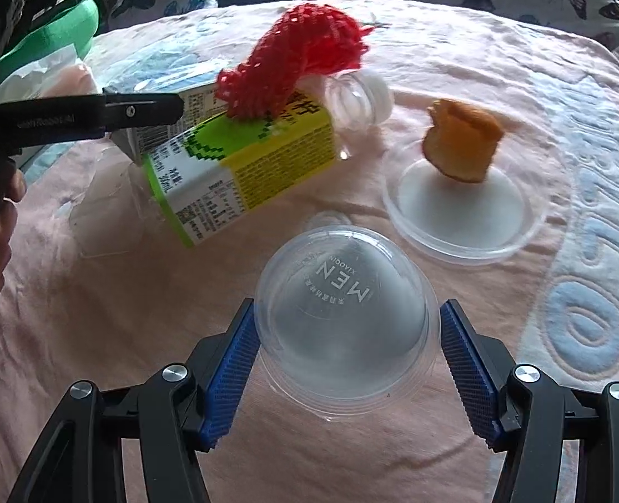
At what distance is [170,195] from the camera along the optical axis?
0.491 ft

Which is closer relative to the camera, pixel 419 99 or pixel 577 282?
pixel 577 282

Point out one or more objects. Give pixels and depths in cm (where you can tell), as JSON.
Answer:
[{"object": "clear round lid", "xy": [459, 215]}, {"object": "clear plastic dome lid", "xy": [345, 310]}, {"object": "clear bottle", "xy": [356, 104]}, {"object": "green-and-yellow drink carton", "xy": [242, 171], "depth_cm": 16.1}, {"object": "orange peel", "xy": [462, 137], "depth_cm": 16.5}]

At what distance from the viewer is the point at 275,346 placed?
0.380 feet

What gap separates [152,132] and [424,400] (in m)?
0.196

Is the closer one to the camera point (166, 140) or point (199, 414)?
point (199, 414)

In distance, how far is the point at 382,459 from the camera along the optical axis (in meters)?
0.115

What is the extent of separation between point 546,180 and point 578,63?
0.771 feet

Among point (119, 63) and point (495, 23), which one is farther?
point (119, 63)

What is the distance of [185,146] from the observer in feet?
0.549

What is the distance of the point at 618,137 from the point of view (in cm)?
18.3

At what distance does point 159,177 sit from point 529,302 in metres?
0.190

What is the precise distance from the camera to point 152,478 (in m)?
0.049

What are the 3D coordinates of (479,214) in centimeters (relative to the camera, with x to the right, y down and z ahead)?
(9.2, -1.9, 16.8)

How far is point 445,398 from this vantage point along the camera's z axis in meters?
0.124

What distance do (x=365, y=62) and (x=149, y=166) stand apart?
8.42 inches

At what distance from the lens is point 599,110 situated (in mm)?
205

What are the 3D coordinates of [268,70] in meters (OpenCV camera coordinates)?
(-0.025, -0.097, 0.166)
